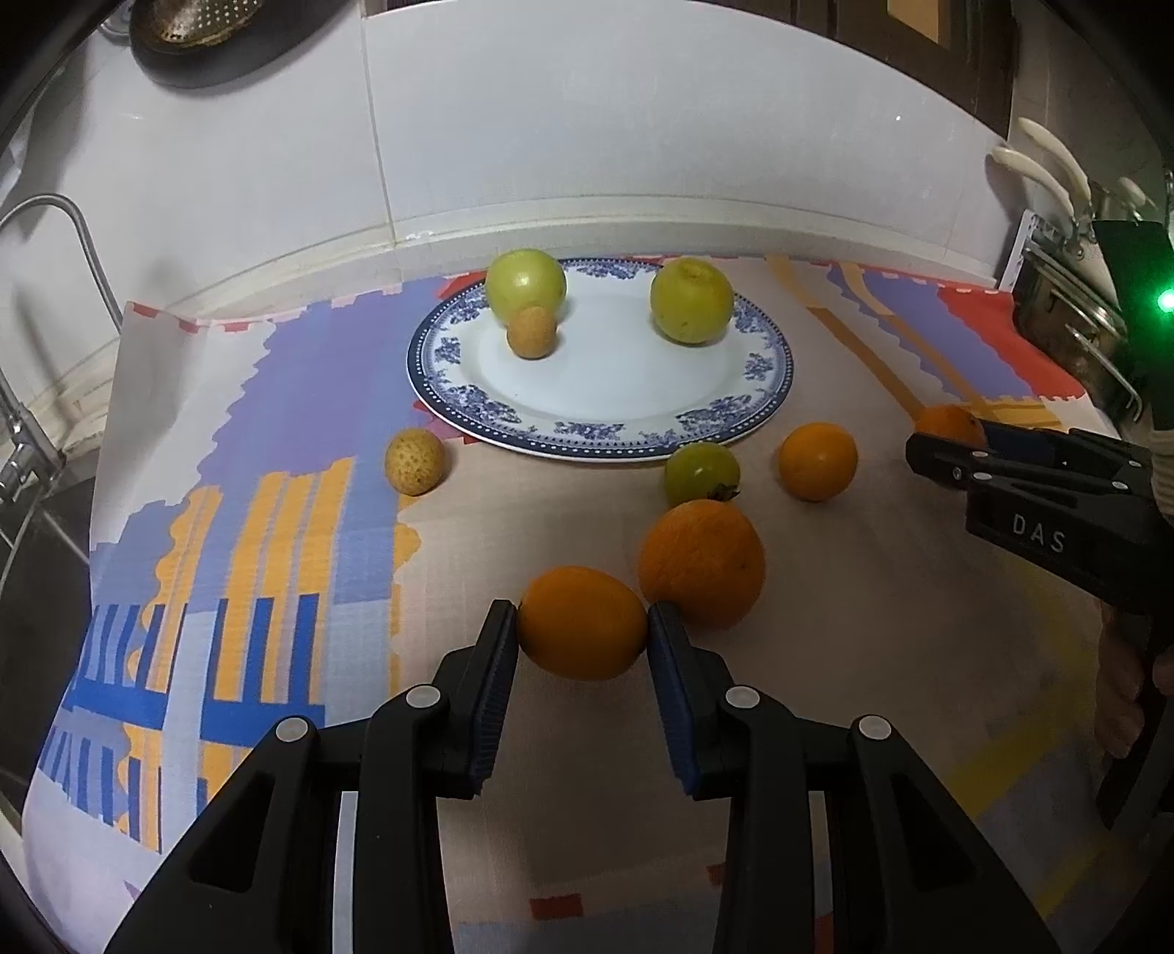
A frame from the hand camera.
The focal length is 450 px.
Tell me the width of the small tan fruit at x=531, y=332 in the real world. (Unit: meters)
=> About 0.027 m
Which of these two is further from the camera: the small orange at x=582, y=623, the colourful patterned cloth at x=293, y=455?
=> The colourful patterned cloth
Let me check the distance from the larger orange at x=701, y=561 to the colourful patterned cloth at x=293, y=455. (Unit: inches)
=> About 8.1 in
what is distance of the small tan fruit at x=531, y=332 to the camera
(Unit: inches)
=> About 8.9 in
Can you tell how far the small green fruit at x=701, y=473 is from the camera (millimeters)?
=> About 158 mm
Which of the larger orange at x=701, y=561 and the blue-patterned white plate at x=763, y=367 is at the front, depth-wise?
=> The larger orange
